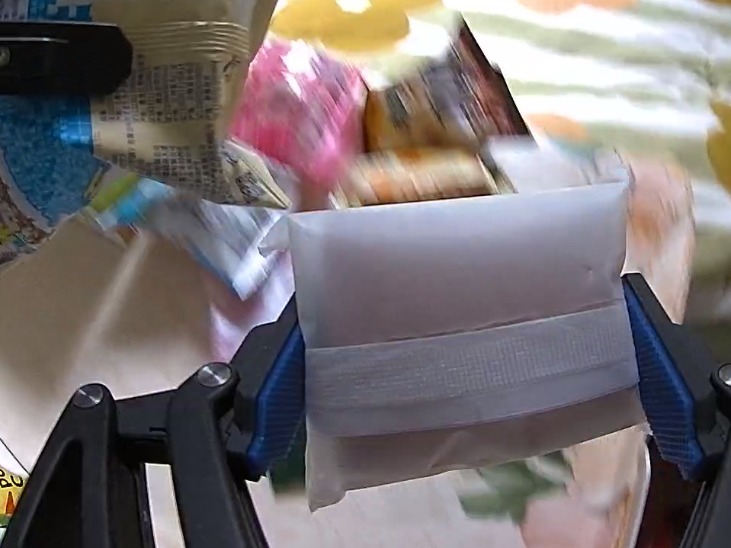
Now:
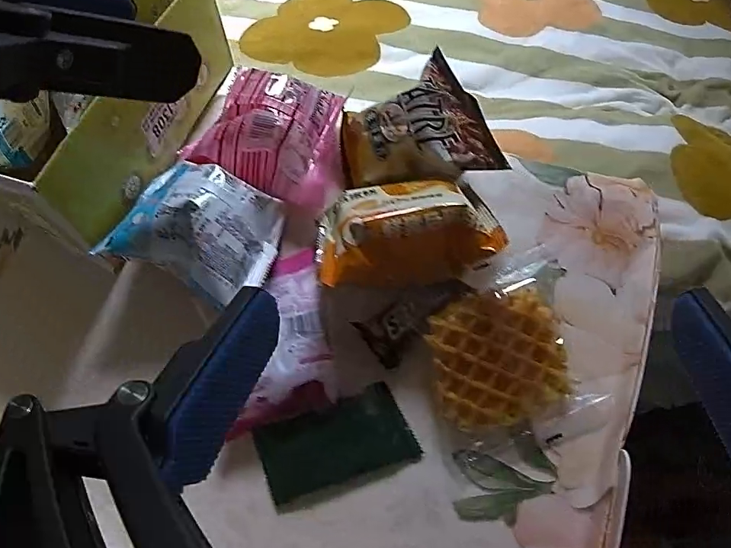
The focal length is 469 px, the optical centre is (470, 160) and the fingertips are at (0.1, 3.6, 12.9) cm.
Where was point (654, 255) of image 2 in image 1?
[686, 240]
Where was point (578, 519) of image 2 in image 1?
[590, 522]
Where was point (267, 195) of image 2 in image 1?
[282, 168]
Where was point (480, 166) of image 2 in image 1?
[503, 139]
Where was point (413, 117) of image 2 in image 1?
[435, 90]
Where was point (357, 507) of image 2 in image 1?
[356, 496]
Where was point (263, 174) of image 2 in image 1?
[281, 146]
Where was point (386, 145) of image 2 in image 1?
[406, 118]
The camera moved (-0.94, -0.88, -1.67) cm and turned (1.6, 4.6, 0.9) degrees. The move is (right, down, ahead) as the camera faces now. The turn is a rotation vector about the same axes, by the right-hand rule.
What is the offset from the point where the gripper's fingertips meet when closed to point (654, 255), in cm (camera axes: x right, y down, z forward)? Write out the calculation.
Match in image 1: (686, 240)
Lens distortion: too large to triangulate
Depth by eye ≈ 32.9 cm
Right of the camera ≈ 13.8 cm
Down from the camera ≈ 7.1 cm
From the fingertips = (right, down, depth) - fingertips = (13.8, 7.1, 32.9) - (0.1, 3.6, 12.9) = (13.7, 3.5, 20.0) cm
Between the fingers? no
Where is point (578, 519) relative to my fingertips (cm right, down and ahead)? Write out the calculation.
Match in image 1: (590, 522)
Lens distortion: too large to triangulate
Depth by eye ≈ 21.7 cm
Right of the camera ≈ 6.6 cm
Down from the camera ≈ 21.8 cm
From the fingertips = (right, down, depth) - fingertips = (6.6, 21.8, 21.7) - (0.1, 3.6, 12.9) = (6.5, 18.2, 8.8) cm
Between the fingers? no
